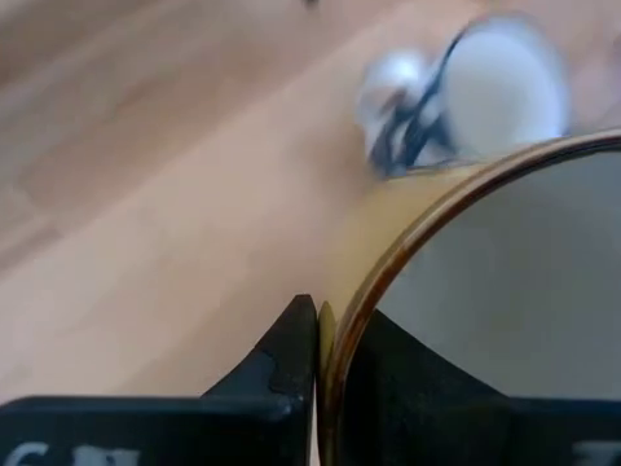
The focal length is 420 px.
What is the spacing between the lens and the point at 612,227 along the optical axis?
11.1 cm

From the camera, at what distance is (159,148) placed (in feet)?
0.901

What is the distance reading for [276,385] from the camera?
6.1 centimetres

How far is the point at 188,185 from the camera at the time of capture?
0.280 metres

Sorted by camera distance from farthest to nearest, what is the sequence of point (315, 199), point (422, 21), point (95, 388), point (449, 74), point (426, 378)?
point (422, 21), point (315, 199), point (95, 388), point (449, 74), point (426, 378)

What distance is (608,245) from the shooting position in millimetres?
113

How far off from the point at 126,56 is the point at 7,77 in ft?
0.237

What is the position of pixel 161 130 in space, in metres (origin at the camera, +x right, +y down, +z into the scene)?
(-0.100, -0.069, 0.275)

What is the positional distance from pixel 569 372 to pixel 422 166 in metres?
0.153

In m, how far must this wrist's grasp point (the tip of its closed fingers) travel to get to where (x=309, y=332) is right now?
0.028

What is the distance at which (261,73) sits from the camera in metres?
0.302

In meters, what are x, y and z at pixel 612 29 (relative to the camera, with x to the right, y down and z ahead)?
(0.296, -0.201, 0.429)

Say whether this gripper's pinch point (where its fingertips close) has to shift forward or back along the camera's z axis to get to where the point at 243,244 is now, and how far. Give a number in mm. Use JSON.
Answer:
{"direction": "forward", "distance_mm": 181}

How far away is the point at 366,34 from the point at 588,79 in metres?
0.234

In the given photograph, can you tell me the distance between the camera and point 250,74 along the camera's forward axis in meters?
0.299

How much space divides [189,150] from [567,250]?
232mm

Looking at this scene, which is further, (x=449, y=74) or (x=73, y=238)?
(x=73, y=238)

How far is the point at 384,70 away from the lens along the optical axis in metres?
0.228

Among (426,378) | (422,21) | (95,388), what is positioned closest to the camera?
(426,378)

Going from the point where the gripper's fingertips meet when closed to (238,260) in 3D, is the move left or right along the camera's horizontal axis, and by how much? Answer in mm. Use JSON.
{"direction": "left", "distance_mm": 54}

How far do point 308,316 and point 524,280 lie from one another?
6.8 centimetres

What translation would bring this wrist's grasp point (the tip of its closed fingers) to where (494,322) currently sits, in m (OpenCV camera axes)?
(0.050, 0.006, 0.015)

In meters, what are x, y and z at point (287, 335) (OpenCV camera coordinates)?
(-0.004, 0.020, 0.080)

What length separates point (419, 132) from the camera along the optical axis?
24.0 centimetres

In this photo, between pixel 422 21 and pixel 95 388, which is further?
pixel 422 21

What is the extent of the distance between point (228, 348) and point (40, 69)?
21.7 cm

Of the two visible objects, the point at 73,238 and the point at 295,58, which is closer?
the point at 73,238
